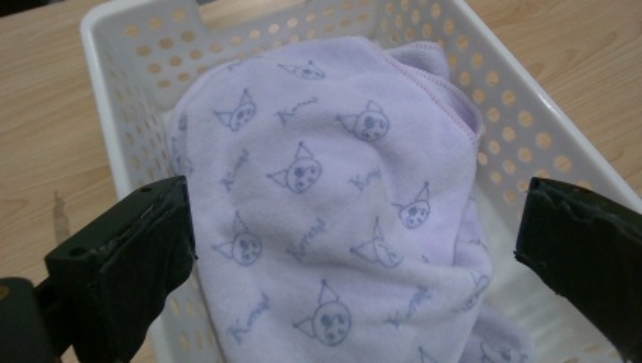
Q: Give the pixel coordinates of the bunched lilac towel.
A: [333, 210]
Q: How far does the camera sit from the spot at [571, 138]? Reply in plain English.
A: Seen from the camera, the spot at [571, 138] lies at a depth of 16.1 centimetres.
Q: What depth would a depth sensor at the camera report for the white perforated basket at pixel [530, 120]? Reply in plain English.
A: Measured from the camera, the white perforated basket at pixel [530, 120] is 17.8 centimetres away.
